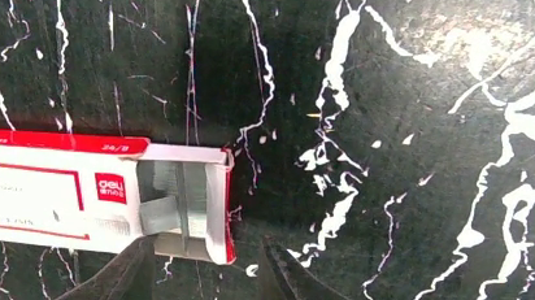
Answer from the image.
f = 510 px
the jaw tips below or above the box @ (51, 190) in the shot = below
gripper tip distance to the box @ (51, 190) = 2.1 inches
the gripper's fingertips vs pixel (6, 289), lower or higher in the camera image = higher
